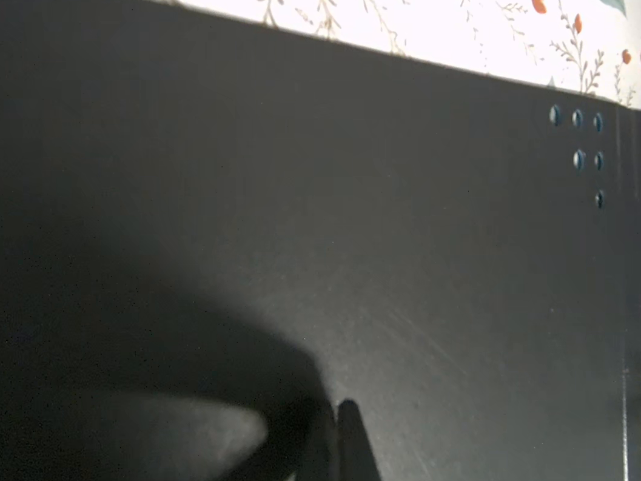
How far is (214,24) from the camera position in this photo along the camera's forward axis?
84 millimetres

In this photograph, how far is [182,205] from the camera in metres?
0.084

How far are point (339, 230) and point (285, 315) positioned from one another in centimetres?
2.3

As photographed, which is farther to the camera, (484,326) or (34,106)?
(484,326)

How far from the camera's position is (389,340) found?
0.113 meters

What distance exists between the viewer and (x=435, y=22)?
0.385 feet

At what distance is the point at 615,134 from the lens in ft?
0.554

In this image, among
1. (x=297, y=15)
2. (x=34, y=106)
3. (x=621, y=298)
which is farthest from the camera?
(x=621, y=298)

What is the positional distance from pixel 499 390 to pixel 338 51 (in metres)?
0.111

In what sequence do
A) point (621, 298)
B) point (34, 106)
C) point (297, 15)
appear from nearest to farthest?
point (34, 106), point (297, 15), point (621, 298)

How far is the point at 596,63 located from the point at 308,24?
0.460 ft

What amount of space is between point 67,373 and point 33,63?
51mm

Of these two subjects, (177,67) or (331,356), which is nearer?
(177,67)

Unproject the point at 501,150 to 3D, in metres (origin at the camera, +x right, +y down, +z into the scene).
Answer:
(0.061, -0.029, 0.133)

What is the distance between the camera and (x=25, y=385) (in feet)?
0.242

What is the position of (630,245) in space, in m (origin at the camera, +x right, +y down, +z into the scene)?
(0.139, 0.001, 0.178)

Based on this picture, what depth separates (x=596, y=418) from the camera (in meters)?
0.167

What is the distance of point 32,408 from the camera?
74 mm

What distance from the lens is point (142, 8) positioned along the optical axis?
0.254 ft

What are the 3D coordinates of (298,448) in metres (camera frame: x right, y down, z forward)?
(-0.005, 0.044, 0.101)

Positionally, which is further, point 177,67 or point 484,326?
point 484,326

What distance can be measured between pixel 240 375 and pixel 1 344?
0.140 ft

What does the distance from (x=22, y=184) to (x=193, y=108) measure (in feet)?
0.105
